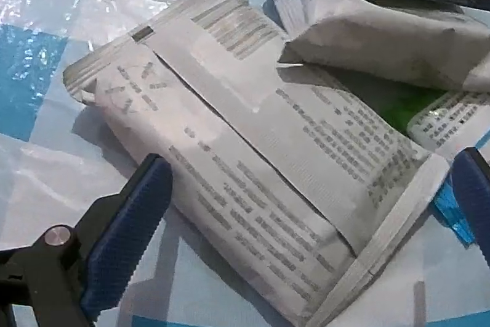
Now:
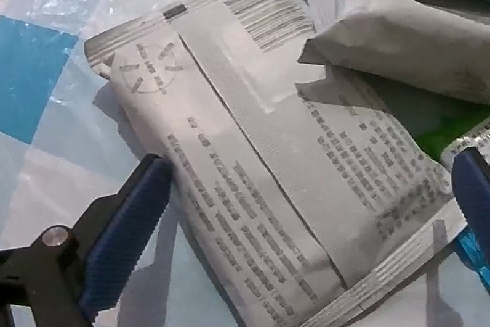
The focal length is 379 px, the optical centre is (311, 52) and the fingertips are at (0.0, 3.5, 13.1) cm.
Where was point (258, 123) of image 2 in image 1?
[249, 122]
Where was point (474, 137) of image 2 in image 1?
[434, 110]
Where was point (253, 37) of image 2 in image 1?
[226, 47]
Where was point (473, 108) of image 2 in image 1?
[428, 91]
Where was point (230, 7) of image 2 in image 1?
[198, 23]
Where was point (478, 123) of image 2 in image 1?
[434, 100]
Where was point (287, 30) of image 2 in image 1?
[255, 37]
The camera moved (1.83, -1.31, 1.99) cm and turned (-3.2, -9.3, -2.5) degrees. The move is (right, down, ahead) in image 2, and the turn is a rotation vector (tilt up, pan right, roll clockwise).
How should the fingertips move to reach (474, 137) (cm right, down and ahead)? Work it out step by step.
Match in image 1: (434, 110)
Lens distortion: too large to triangulate
Depth ≈ 13.9 cm
Right of the camera ≈ 6.5 cm
Down from the camera ≈ 3.4 cm
Offset = (right, down, depth) − fingertips = (6.5, 3.4, 13.9) − (0.0, 3.5, 13.1) = (6.5, -0.1, 0.8) cm
Between the fingers? no
